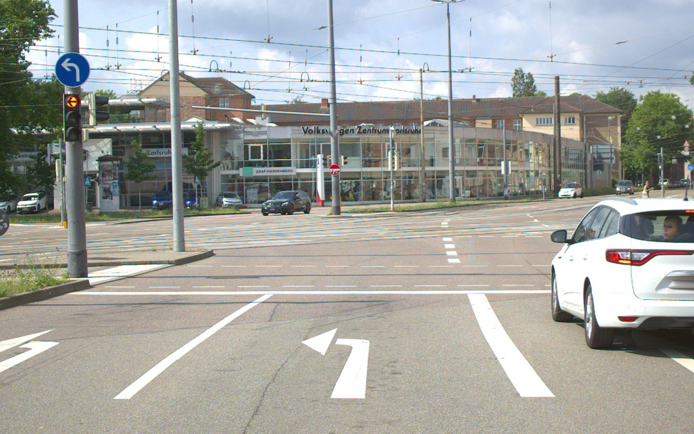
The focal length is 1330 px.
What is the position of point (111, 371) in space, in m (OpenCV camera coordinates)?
(-1.97, 1.28, 11.12)

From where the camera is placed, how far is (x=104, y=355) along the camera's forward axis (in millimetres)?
12075

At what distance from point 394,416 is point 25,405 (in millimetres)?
2590

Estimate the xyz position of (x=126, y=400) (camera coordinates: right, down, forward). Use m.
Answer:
(-1.58, 1.30, 9.52)

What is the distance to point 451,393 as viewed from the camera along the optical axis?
9.97 metres

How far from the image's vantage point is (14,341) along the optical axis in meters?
13.2

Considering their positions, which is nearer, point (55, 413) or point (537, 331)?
point (55, 413)

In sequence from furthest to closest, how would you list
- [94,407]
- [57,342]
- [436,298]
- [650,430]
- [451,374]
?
[436,298], [57,342], [451,374], [94,407], [650,430]

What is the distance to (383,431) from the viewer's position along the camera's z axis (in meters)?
8.35

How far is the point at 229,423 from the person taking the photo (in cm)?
862

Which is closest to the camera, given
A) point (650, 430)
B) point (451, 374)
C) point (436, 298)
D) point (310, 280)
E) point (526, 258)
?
point (650, 430)

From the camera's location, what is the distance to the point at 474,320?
15.5 metres

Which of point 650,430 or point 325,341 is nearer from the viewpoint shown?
point 650,430

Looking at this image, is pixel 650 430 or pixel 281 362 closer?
pixel 650 430

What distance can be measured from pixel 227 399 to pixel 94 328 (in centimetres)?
501

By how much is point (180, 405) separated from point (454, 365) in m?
3.05

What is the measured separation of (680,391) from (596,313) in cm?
288

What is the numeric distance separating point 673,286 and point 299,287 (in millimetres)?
9728

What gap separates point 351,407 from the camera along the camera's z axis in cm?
927

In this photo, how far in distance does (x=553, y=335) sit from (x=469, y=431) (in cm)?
574

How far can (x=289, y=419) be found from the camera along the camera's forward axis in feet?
28.9

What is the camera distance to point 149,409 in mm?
9122

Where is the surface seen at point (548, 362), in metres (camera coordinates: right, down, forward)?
(1.77, 1.27, 11.71)
